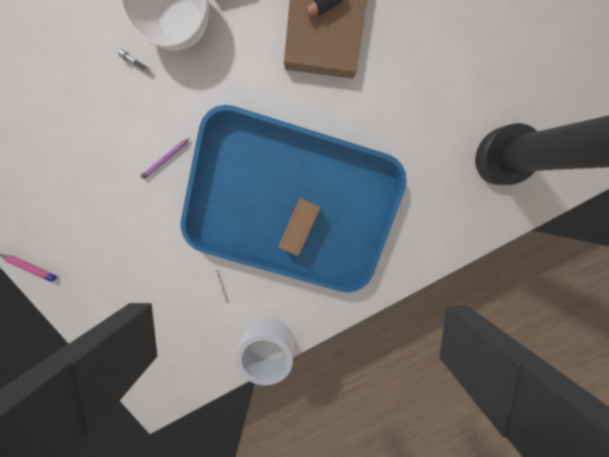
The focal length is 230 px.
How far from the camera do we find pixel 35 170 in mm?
372

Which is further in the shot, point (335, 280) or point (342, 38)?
point (335, 280)

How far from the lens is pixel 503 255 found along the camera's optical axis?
0.738 metres

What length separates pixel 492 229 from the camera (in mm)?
383

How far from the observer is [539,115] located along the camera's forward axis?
0.350 meters

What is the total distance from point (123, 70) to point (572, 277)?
1.009 m

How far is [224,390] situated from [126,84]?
1.829ft

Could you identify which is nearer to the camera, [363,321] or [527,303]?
[527,303]

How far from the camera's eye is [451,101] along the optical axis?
34.7 centimetres

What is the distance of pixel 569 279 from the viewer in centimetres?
55.3

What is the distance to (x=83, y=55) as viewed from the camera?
0.340 meters

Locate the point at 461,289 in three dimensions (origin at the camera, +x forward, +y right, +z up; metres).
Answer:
(0.711, 0.486, -0.191)

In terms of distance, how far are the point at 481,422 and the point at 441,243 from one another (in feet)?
1.105

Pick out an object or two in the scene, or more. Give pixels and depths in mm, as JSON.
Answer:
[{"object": "block", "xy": [299, 227], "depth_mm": 348}, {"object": "pencil", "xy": [164, 159], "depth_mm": 359}, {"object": "tray", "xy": [266, 188], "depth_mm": 371}, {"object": "bowl", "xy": [167, 21], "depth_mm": 328}, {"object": "plug", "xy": [321, 7], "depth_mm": 293}, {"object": "box", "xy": [324, 38], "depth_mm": 314}]

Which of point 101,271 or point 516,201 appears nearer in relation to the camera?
point 516,201

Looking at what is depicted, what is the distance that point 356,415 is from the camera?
1.794 ft

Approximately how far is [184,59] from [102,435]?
7.606ft

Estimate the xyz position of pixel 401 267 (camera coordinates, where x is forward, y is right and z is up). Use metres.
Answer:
(0.397, 0.168, -0.067)
